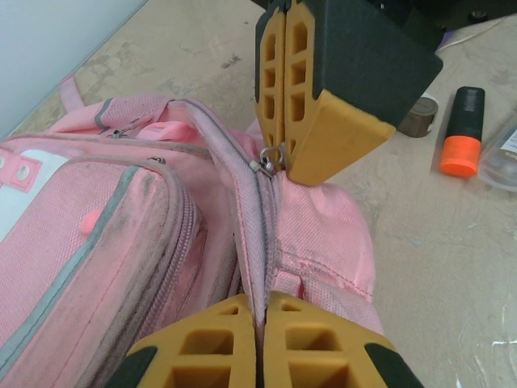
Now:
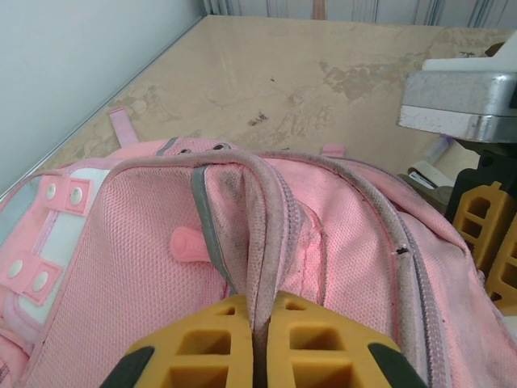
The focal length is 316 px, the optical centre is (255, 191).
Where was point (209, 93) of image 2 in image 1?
[183, 42]
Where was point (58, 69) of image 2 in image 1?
[26, 30]
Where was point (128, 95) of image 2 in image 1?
[101, 54]
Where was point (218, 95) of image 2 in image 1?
[191, 43]
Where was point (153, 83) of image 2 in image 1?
[127, 40]
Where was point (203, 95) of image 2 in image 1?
[177, 45]
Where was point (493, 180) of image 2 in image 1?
moved
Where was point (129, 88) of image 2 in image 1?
[103, 47]
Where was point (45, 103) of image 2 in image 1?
[17, 68]
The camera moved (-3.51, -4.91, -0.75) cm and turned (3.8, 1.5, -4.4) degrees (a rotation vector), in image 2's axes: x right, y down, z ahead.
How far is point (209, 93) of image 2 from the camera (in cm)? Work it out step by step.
In image 1: (183, 42)
Lens distortion: small
Corrected for the turn = (183, 42) rotated by (-3.8, -1.5, 4.4) degrees = (187, 61)
Shift in y = 61 - 93 = -32 px
Pixels from centre = 61 - 191 = -130 px
Depth = (focal length · move down - pixels from centre · move ahead) / shift = (316 · (-4.91) - (-130) · (-0.75)) / (-32) = (-1551.56 - 97.5) / (-32) = -1649.06 / (-32) = 51.5 cm
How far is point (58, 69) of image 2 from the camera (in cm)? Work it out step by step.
In image 1: (26, 30)
Lens distortion: small
Corrected for the turn = (26, 30) rotated by (-3.8, -1.5, 4.4) degrees = (33, 36)
Shift in y = 36 - 69 = -33 px
Pixels from centre = 36 - 191 = -155 px
Depth = (focal length · move down - pixels from centre · move ahead) / shift = (316 · (-4.91) - (-155) · (-0.75)) / (-33) = (-1551.56 - 116.25) / (-33) = -1667.81 / (-33) = 50.5 cm
